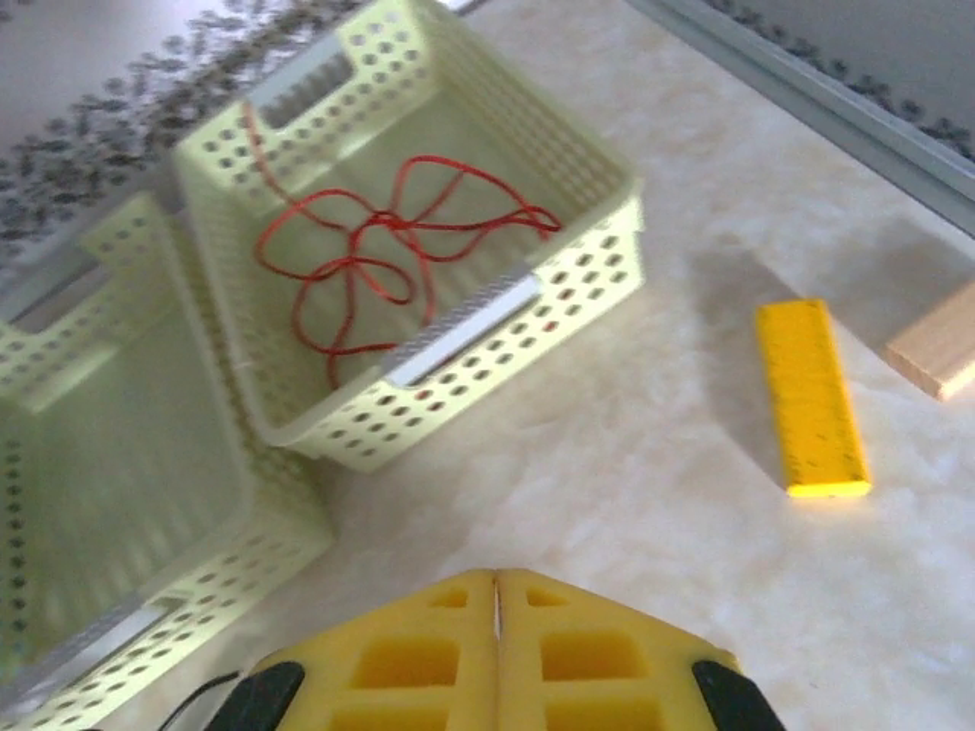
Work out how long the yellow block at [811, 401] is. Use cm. 9.2 cm
